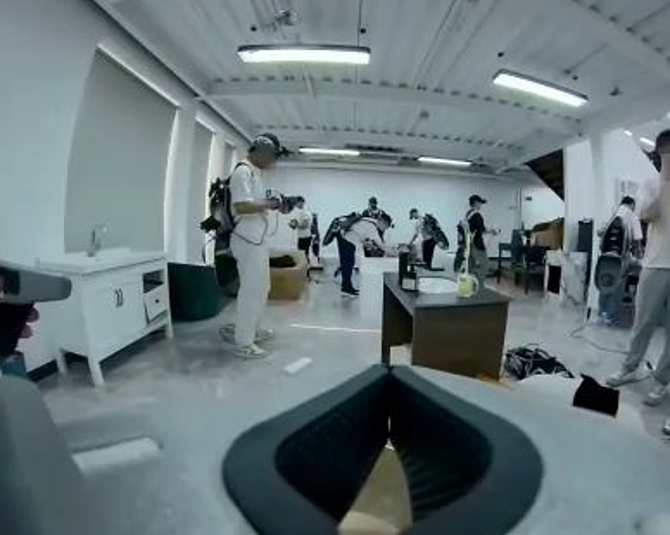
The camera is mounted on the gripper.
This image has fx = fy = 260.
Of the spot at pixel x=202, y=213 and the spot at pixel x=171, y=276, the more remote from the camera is the spot at pixel x=202, y=213.
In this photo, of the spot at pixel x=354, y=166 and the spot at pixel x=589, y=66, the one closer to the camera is the spot at pixel x=589, y=66.
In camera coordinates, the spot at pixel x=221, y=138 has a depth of 4.0 meters.
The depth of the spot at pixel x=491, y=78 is 2.2 meters.
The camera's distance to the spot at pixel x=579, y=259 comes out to 2.7 meters.
